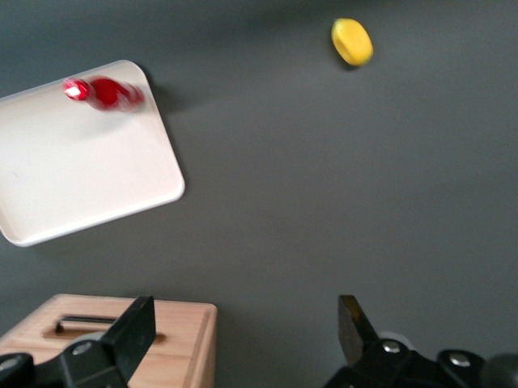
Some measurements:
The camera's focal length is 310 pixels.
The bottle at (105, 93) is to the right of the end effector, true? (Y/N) N
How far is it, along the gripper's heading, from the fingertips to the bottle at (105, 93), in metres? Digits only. 0.326
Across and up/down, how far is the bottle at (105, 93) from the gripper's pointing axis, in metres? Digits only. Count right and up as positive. -0.225, 0.163
